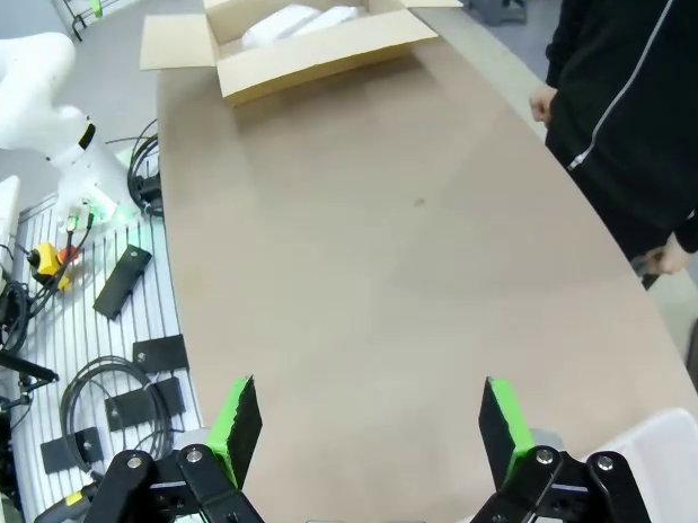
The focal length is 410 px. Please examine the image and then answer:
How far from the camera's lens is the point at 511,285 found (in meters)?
0.485

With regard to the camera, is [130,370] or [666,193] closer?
[666,193]

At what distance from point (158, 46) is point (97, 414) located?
2.150ft

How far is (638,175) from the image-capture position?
0.489m

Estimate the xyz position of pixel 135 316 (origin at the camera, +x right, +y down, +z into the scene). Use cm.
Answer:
(-39.4, 9.9, 68.0)

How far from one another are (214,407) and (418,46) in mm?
730

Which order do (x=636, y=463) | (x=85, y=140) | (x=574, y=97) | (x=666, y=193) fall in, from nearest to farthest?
(x=636, y=463) → (x=666, y=193) → (x=574, y=97) → (x=85, y=140)

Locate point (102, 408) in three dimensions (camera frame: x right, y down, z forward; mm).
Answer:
(-436, 258, 596)

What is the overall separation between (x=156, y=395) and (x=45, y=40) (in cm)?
62.2

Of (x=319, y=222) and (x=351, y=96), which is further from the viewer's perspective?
(x=351, y=96)

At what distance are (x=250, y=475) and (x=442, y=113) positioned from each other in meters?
0.597

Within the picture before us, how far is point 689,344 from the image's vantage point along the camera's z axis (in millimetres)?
1233

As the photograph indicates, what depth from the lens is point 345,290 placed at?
0.504 meters

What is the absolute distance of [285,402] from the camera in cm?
44.6

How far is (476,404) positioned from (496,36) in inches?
95.58

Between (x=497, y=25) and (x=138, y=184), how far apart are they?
241.0cm

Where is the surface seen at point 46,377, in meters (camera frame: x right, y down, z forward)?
(-0.503, 0.189, 0.527)

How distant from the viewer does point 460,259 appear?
20.01 inches

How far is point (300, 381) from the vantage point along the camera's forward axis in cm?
45.7

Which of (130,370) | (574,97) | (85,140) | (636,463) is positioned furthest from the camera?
(85,140)

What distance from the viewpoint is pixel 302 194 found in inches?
22.80

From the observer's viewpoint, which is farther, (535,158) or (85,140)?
(85,140)

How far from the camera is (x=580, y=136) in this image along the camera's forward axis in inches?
22.32
